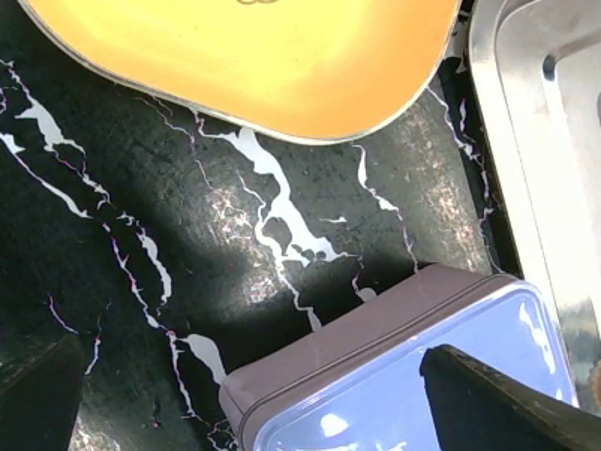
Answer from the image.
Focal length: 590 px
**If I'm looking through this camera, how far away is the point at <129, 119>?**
around 201 mm

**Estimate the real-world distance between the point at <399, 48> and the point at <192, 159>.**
around 81 mm

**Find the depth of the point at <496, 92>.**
around 242 mm

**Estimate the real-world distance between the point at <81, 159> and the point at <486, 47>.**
around 158 mm

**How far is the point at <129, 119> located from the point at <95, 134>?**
around 13 mm

